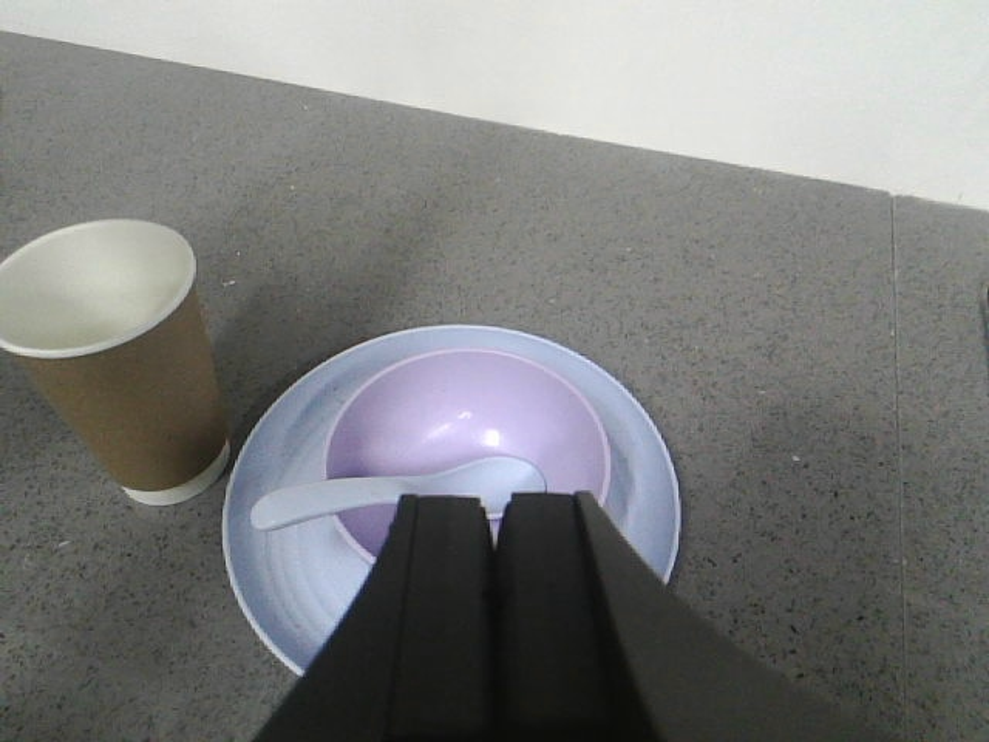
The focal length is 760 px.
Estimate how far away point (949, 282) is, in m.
0.533
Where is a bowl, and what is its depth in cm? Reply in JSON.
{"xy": [441, 410], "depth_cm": 41.0}
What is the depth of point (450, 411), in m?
0.410
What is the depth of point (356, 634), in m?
0.081
